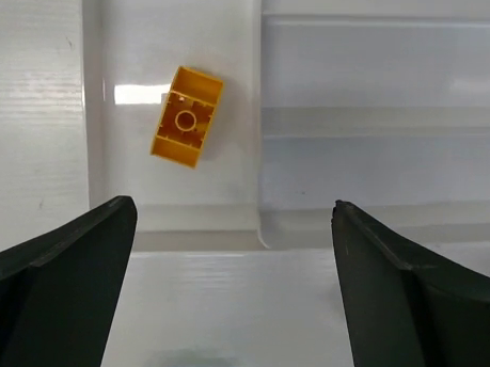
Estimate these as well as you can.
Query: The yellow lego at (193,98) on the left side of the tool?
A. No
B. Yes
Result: B.
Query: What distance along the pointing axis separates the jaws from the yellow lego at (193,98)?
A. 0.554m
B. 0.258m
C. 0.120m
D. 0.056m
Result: C.
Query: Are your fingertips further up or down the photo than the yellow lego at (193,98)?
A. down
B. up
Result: A.
